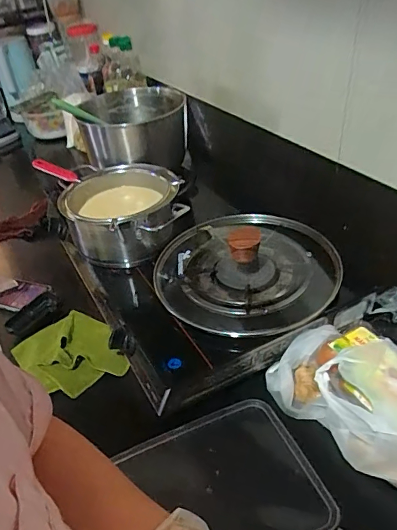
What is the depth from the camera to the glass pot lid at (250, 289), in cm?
66.8
